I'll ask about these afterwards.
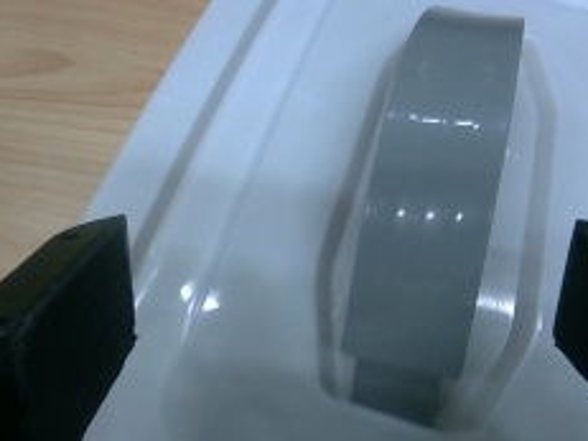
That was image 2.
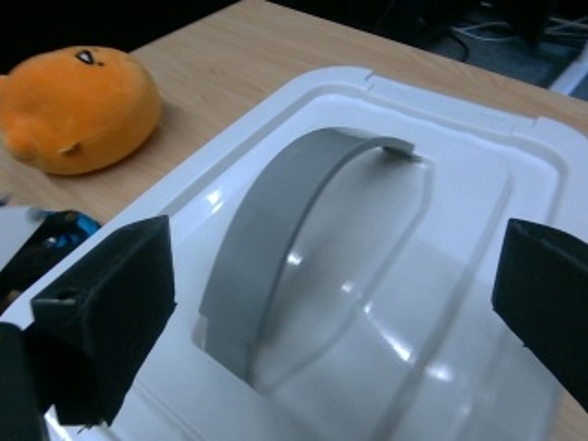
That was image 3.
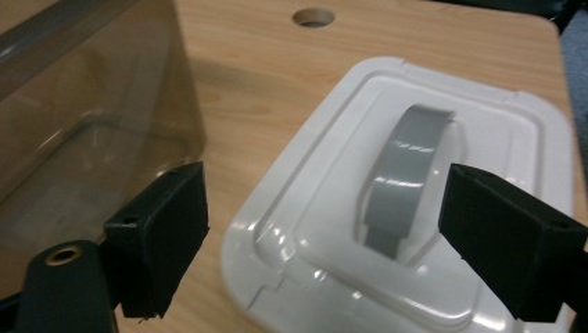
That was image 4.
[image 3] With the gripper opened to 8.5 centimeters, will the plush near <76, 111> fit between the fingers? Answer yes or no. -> no
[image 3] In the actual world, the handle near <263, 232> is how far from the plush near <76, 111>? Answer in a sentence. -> distance from the handle near <263, 232> to the plush near <76, 111> is roughly 29.6 centimeters
